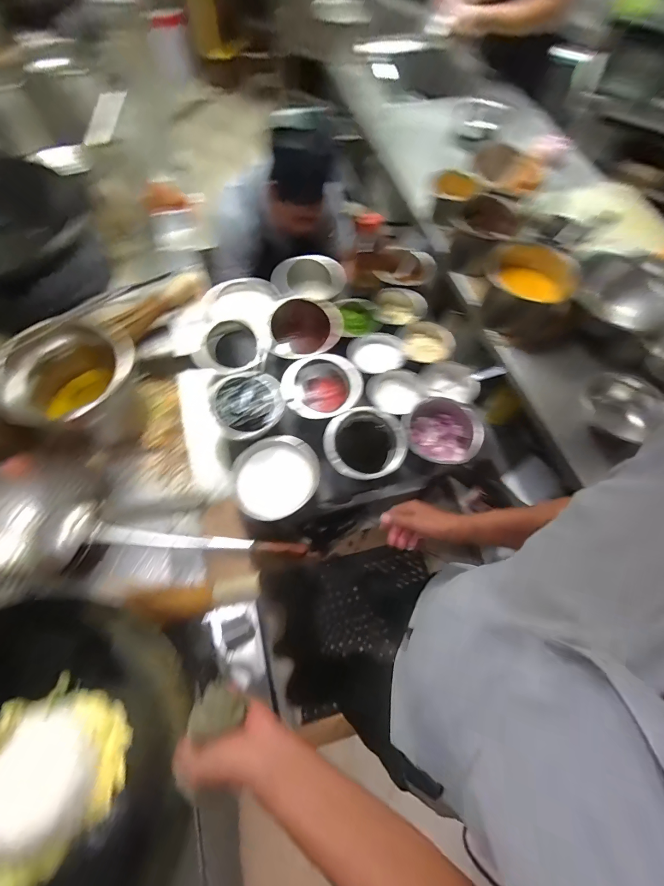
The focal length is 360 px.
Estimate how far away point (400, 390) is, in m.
0.801
